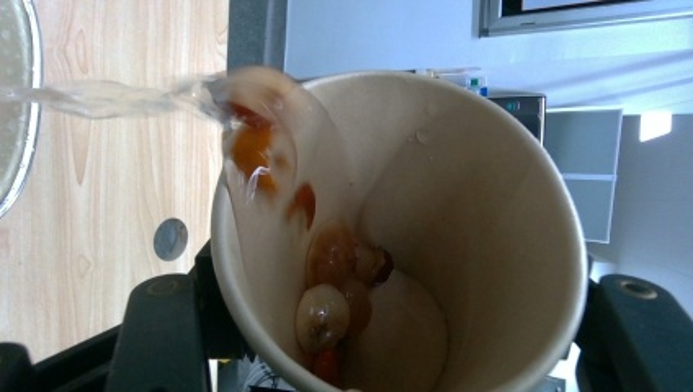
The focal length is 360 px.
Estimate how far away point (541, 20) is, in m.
1.244
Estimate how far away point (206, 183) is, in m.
0.457
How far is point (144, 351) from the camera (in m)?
0.053
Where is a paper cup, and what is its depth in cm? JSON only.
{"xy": [447, 190], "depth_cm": 12.2}
